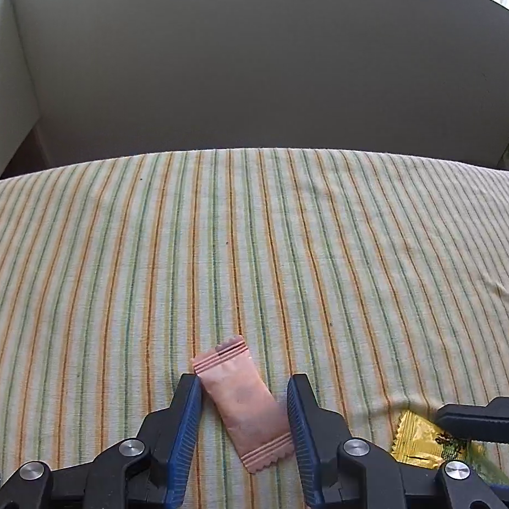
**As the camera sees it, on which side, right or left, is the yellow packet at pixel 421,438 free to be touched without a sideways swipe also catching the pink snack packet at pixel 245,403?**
Right

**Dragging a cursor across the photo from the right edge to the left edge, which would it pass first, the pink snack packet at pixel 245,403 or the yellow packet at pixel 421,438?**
The yellow packet

